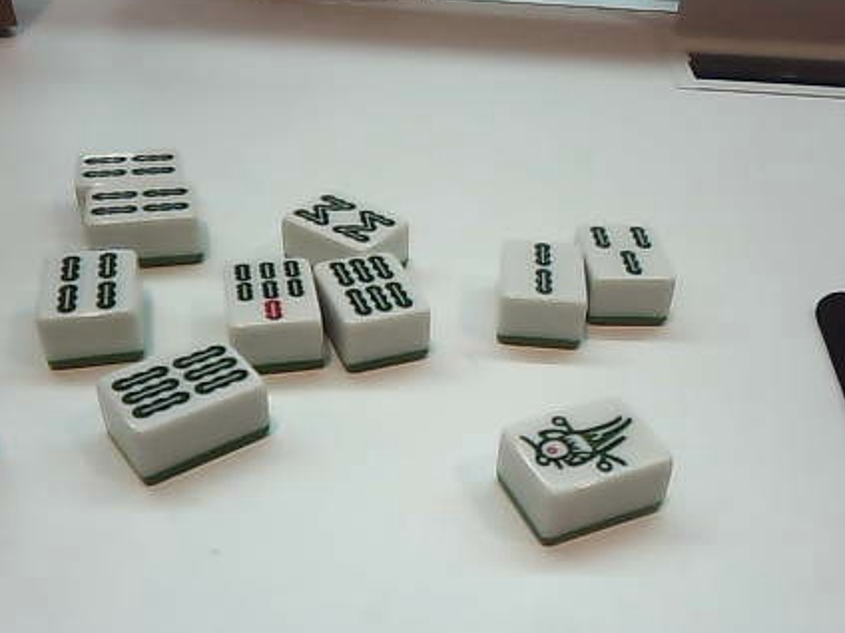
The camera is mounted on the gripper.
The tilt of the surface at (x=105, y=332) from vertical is 5 degrees.
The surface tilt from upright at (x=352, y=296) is 88 degrees.
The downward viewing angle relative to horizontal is 35 degrees.
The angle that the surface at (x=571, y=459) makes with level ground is 2 degrees.
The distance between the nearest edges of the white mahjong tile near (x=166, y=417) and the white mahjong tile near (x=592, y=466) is 3.0in.
